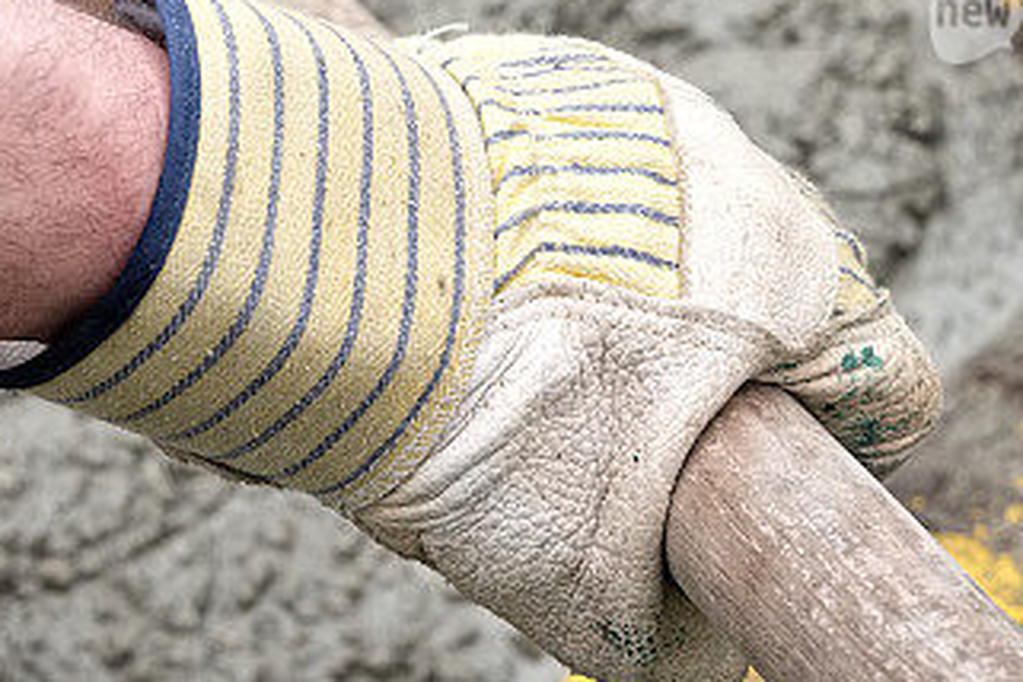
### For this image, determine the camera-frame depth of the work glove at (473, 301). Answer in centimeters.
approx. 59.3cm

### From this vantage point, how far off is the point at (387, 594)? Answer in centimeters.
approx. 79.9cm

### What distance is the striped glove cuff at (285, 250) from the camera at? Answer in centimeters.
approx. 56.8cm

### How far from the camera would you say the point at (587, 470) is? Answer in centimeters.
approx. 59.2cm

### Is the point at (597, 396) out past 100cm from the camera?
no

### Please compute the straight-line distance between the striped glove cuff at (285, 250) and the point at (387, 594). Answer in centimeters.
approx. 26.4cm

